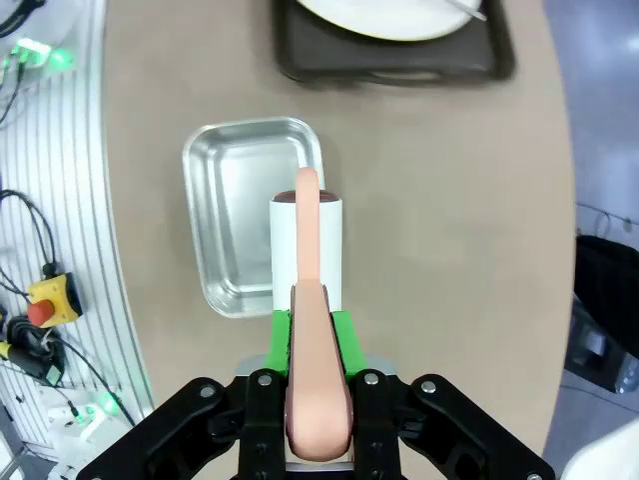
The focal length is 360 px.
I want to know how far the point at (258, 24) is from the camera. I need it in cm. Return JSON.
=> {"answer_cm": 35.2}
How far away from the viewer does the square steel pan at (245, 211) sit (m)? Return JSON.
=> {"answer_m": 0.382}
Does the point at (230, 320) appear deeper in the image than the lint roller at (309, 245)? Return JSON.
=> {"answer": true}
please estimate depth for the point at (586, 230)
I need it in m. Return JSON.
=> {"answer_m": 1.264}
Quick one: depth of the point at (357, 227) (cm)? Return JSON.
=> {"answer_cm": 39.3}
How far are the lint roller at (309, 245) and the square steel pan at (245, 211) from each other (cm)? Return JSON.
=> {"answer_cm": 23.2}
